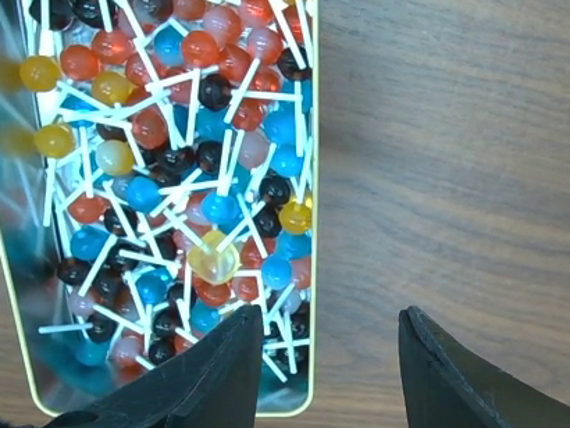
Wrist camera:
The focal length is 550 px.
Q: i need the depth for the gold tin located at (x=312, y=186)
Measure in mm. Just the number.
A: 232
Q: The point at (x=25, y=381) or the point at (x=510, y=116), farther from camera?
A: point at (x=25, y=381)
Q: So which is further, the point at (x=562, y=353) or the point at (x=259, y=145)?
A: point at (x=562, y=353)
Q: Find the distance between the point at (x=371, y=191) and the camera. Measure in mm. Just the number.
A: 247
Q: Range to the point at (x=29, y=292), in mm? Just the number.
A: 225
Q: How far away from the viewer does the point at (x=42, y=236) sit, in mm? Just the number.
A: 233
